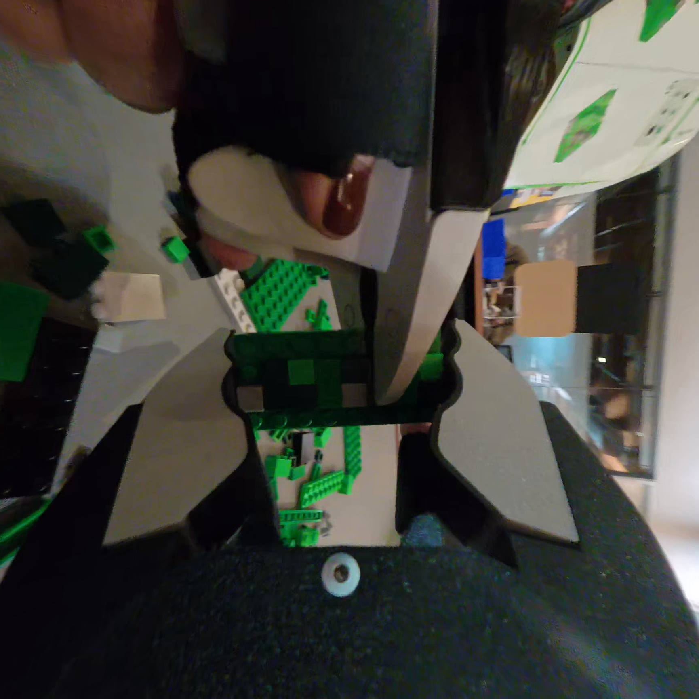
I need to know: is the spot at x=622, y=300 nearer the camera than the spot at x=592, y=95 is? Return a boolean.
False
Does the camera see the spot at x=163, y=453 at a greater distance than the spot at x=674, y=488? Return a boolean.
False
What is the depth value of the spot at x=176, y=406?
About 85 mm
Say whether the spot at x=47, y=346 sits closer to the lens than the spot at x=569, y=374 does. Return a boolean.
True
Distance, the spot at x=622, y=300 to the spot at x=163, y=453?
About 1667 mm
